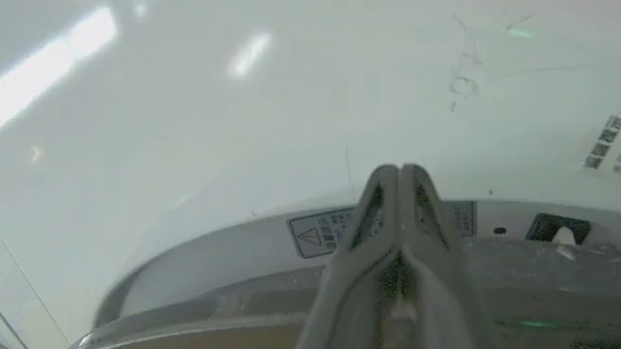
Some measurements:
Between the washing machine at pixel (261, 101) and the spot at pixel (525, 15), the one that lies farther from the camera is the washing machine at pixel (261, 101).
The estimated depth of the spot at pixel (65, 64) from the camera is 150 millimetres.
Taking depth into account, the spot at pixel (616, 191) and the washing machine at pixel (261, 101) are 114 millimetres apart.
